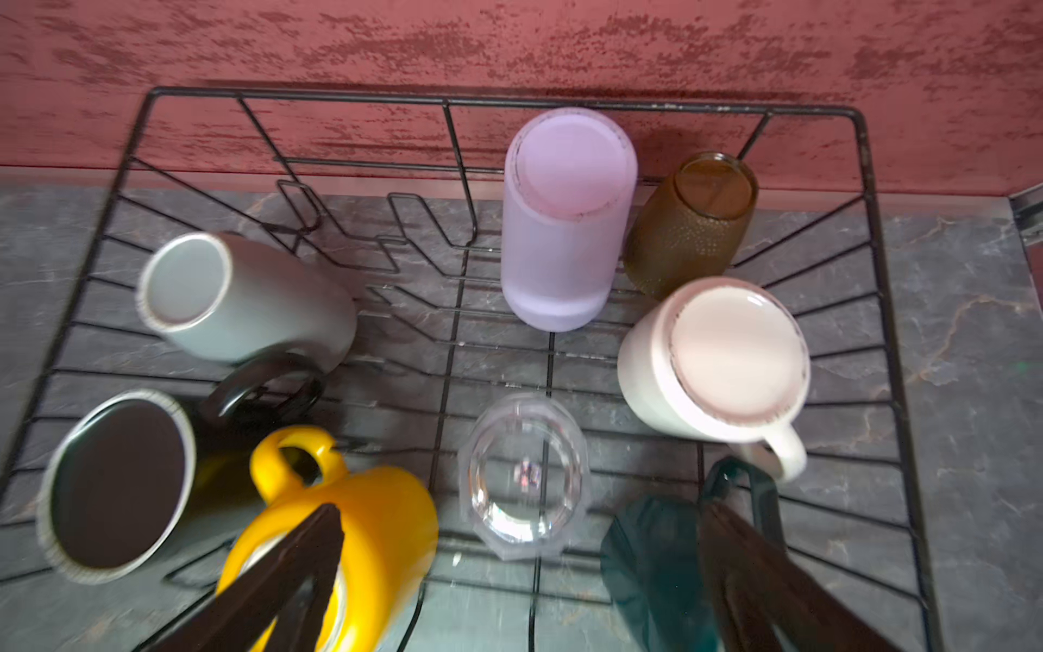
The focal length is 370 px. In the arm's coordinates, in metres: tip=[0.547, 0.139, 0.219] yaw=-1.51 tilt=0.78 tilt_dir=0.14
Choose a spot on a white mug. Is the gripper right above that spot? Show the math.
White mug: at (715, 363)
Going straight down, the gripper lands at: (531, 470)
Offset right in the picture ≈ 0.097 m
Offset up in the picture ≈ 0.054 m
Picture right, in the arm's axes = (cos(yaw), sin(yaw)) = (cos(-1.51), sin(-1.51)) = (0.061, -0.998)
Picture up, in the arm's axes = (-sin(yaw), cos(yaw)) = (0.998, 0.061)
Move = offset right × picture right + offset up × picture up = 0.097 × (0.061, -0.998) + 0.054 × (0.998, 0.061) = (0.060, -0.094) m
Goal = tip + move = (0.547, 0.139) + (0.060, -0.094) = (0.607, 0.045) m
Distance to move = √(0.060² + (-0.094)²) = 0.112 m
Lined up (within 0.02 m)? 0.112 ≥ 0.02, so no
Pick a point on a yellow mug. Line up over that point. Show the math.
Yellow mug: at (389, 521)
Going straight down, the gripper lands at: (531, 470)
Offset right in the picture ≈ -0.072 m
Offset up in the picture ≈ -0.017 m
Picture right, in the arm's axes = (cos(yaw), sin(yaw)) = (cos(-1.51), sin(-1.51)) = (0.061, -0.998)
Picture up, in the arm's axes = (-sin(yaw), cos(yaw)) = (0.998, 0.061)
Move = offset right × picture right + offset up × picture up = -0.072 × (0.061, -0.998) + (-0.017) × (0.998, 0.061) = (-0.021, 0.071) m
Goal = tip + move = (0.547, 0.139) + (-0.021, 0.071) = (0.526, 0.210) m
Distance to move = √((-0.021)² + 0.071²) = 0.074 m
Lined up before the move (within 0.02 m)? 0.074 ≥ 0.02, so no
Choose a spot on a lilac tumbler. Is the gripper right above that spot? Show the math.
Lilac tumbler: at (570, 175)
Going straight down, the gripper lands at: (531, 470)
Offset right in the picture ≈ 0.025 m
Offset up in the picture ≈ 0.123 m
Picture right, in the arm's axes = (cos(yaw), sin(yaw)) = (cos(-1.51), sin(-1.51)) = (0.061, -0.998)
Picture up, in the arm's axes = (-sin(yaw), cos(yaw)) = (0.998, 0.061)
Move = offset right × picture right + offset up × picture up = 0.025 × (0.061, -0.998) + 0.123 × (0.998, 0.061) = (0.124, -0.017) m
Goal = tip + move = (0.547, 0.139) + (0.124, -0.017) = (0.671, 0.122) m
Distance to move = √(0.124² + (-0.017)²) = 0.125 m
Lined up (within 0.02 m)? 0.125 ≥ 0.02, so no
